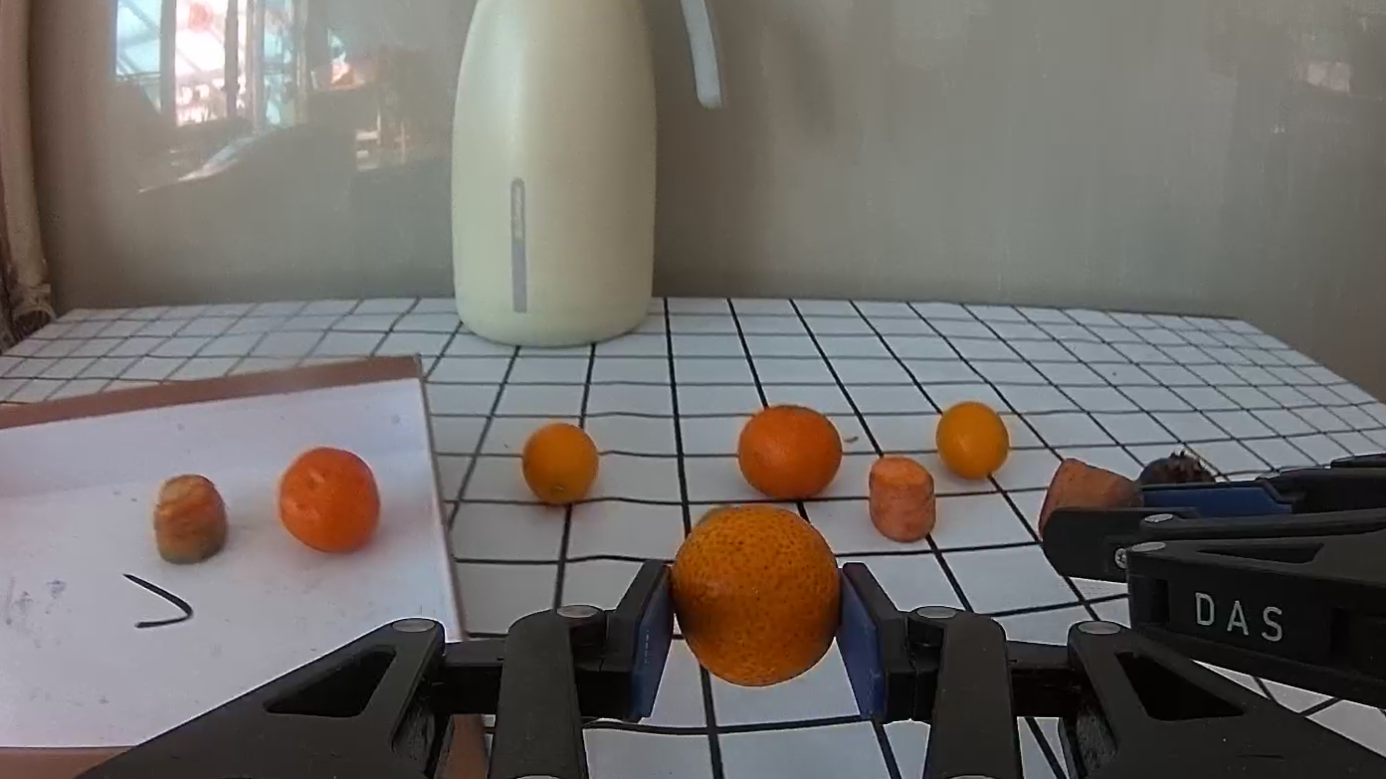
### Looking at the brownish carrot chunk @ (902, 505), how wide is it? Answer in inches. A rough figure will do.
Roughly 1 in.

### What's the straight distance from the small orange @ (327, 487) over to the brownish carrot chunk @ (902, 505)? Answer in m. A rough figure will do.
Around 0.22 m.

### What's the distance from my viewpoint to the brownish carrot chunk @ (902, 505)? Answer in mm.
283 mm or so.

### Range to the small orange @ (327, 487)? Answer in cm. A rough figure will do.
The depth is 23 cm.

